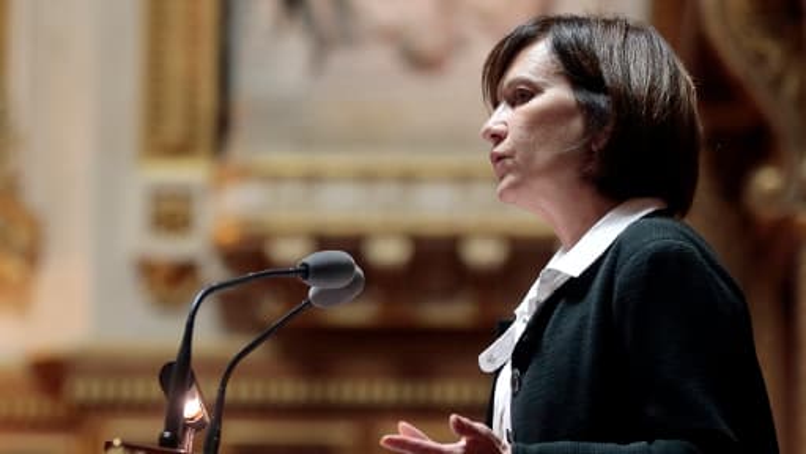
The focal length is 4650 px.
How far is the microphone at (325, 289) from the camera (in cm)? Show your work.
Edge pixels: (158, 441), (360, 267)
True span across the view ≈ 30.6 cm
Span in pixels = √((360 − 158)² + (441 − 267)²) = 267 px
Distance from the camera = focal length × true span ÷ span in pixels = 4650 × 30.6 ÷ 267 = 532.9 cm
